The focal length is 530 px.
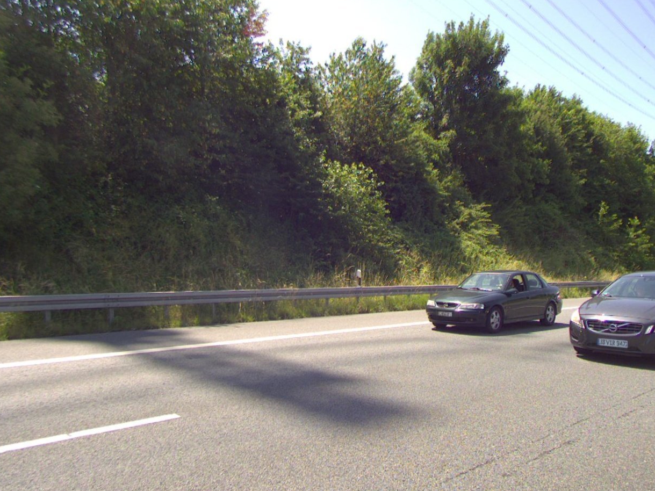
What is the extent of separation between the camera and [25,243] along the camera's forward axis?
50.4 ft

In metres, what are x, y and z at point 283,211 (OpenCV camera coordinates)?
(-1.97, -1.47, 24.20)

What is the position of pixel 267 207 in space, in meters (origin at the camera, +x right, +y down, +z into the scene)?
(-2.73, -1.65, 24.33)

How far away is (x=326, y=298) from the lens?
16474 mm

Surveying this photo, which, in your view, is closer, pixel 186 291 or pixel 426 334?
pixel 426 334

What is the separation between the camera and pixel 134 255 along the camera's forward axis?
17227 millimetres

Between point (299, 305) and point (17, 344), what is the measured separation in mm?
7734

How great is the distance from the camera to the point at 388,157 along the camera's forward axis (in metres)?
27.9

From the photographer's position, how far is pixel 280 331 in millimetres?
11595

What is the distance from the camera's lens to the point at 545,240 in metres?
39.7

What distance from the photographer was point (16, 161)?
563 inches

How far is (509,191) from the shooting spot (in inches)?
1520

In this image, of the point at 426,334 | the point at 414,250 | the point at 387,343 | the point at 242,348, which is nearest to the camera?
the point at 242,348

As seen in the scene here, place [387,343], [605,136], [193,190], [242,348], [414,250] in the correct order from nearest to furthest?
[242,348], [387,343], [193,190], [414,250], [605,136]

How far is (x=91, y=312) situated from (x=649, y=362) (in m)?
10.9

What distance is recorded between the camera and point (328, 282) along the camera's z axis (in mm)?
20151

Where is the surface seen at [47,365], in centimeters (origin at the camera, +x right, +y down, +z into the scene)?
(-407, 167, 764)

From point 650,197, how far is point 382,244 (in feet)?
124

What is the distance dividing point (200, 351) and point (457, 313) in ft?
19.2

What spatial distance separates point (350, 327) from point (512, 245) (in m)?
26.2

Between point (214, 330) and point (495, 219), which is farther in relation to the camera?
point (495, 219)

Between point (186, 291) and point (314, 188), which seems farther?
point (314, 188)

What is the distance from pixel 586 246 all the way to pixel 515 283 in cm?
3131
